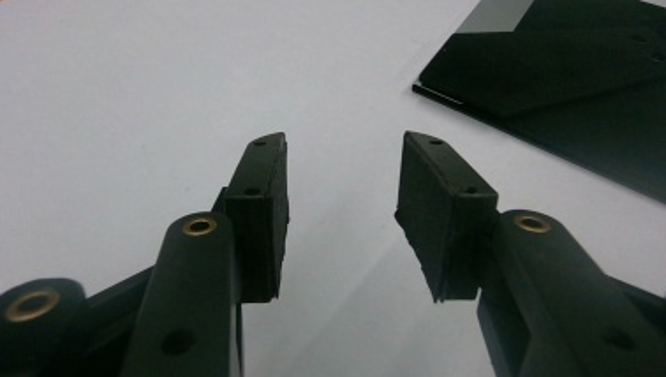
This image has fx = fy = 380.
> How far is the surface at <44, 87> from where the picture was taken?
It's about 0.205 m away.
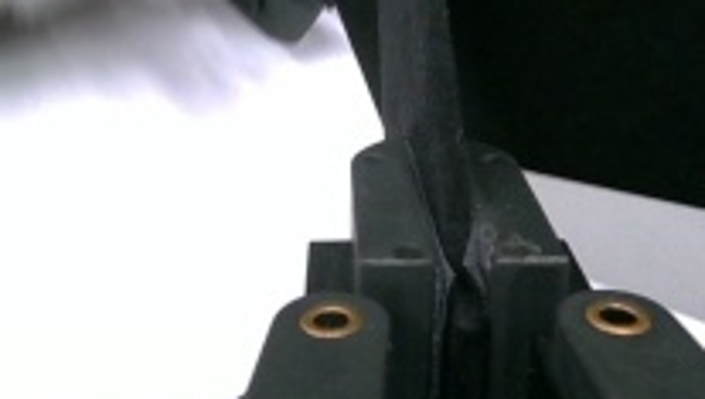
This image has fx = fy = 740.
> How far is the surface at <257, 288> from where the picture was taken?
It's about 0.238 m away.
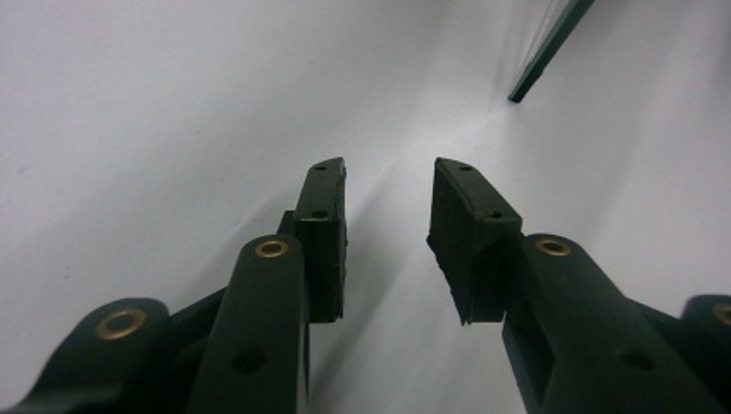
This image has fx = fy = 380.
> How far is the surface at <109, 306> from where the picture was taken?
It's about 0.061 m away.
